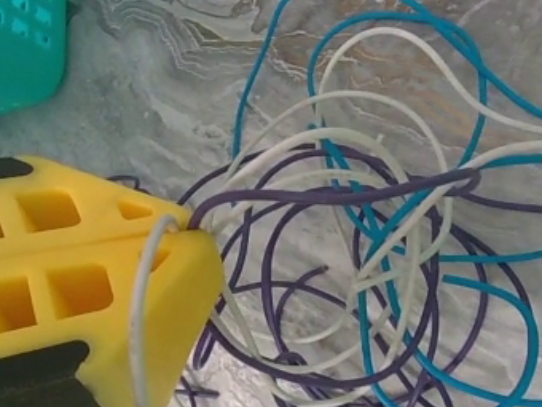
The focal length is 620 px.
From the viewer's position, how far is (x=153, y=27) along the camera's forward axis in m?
0.253

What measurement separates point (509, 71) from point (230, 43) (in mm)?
99

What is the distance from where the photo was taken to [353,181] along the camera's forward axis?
0.188 metres

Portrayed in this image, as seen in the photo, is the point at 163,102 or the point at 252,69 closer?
the point at 252,69

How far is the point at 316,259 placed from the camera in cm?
20.1

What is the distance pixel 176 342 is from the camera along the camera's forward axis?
112 millimetres

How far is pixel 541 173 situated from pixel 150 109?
0.479ft

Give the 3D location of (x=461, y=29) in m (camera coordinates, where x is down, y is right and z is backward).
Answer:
(-0.049, 0.054, -0.186)

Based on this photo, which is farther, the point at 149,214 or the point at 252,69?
the point at 252,69

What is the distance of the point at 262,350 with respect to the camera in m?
0.208

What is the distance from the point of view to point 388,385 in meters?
0.183

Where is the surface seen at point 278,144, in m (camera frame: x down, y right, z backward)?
(-0.018, 0.002, -0.198)

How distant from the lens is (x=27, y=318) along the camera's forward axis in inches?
4.09

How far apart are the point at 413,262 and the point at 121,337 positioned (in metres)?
0.099

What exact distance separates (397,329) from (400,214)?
32mm

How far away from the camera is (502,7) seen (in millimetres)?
181

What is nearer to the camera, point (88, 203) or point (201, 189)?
point (88, 203)
